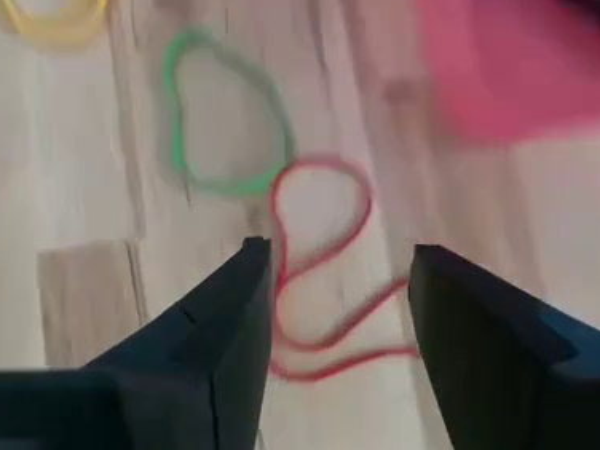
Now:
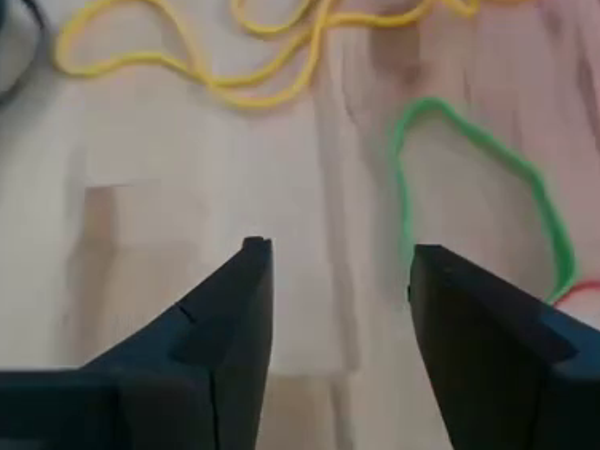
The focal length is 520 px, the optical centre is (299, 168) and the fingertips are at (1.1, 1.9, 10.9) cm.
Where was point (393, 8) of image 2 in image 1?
out of view
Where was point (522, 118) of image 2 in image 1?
[266, 42]
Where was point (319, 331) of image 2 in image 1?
[115, 207]
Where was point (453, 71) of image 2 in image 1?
[217, 7]
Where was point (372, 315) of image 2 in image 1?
[155, 195]
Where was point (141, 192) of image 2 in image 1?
out of view
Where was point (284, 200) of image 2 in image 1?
[87, 116]
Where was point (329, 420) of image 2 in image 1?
[127, 270]
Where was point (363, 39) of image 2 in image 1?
out of view
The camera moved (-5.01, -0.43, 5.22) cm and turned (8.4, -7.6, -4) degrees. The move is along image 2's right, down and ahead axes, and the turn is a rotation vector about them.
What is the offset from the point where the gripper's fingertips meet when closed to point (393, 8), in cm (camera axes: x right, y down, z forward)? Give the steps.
Same point in image 1: out of view, so can't triangulate
Depth by eye ~ 17.4 cm
Right of the camera = (x - centre x) * depth / focal length = (393 - 299) * 17.4 / 520 = 3.1 cm
Down from the camera = (y - centre y) * depth / focal length = (8 - 168) * 17.4 / 520 = -5.4 cm
From the fingertips = (right, down, depth) - fingertips = (3.1, -5.4, 17.4) - (1.1, 1.9, 10.9) = (2.0, -7.3, 6.5) cm
Would closing now pinch that exact spot? no
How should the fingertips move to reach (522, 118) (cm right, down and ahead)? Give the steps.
Same point in image 1: (266, 42)
Lens distortion: small
Without the rotation = (266, 42) rotated by (-8.4, 7.6, 4) degrees = (341, 121)
Parallax in x = 341 - 522 = -181 px
Pixels from centre = 341 - 299 = 42 px
Depth = (focal length * move right - pixels from centre * move ahead) / parallax = (520 * (-5.01) - 42 * 5.22) / (-181) = (-2605.2 - 219.24) / (-181) = -2824.44 / (-181) = 15.6 cm
Right of the camera = (x - centre x) * depth / focal length = (522 - 299) * 15.6 / 520 = 6.7 cm
Down from the camera = (y - centre y) * depth / focal length = (118 - 168) * 15.6 / 520 = -1.5 cm
From the fingertips = (right, down, depth) - fingertips = (6.7, -1.5, 15.6) - (1.1, 1.9, 10.9) = (5.6, -3.4, 4.7) cm
Would closing now pinch that exact spot? no
